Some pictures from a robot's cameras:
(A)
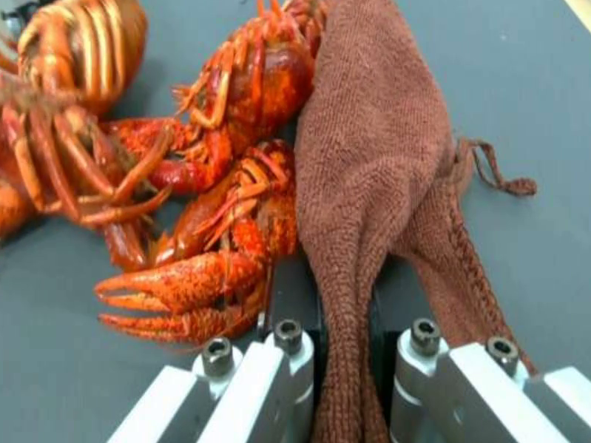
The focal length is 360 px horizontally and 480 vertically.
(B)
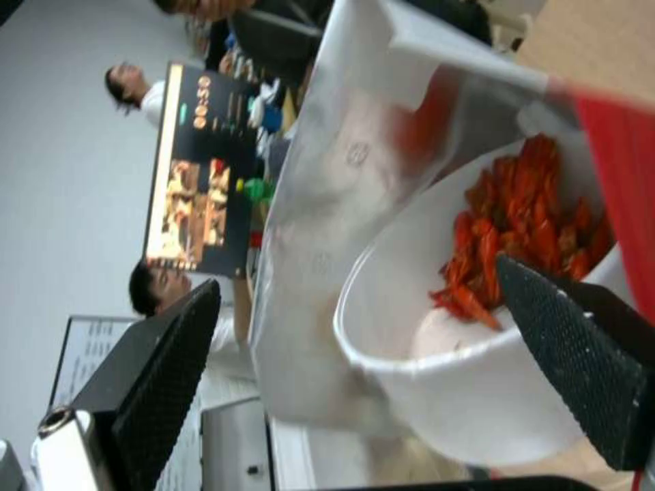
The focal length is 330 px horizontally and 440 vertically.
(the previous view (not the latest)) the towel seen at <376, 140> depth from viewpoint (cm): 13.0
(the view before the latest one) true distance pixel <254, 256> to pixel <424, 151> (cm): 7.2
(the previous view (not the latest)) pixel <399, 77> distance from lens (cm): 14.5
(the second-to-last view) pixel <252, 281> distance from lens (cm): 14.0
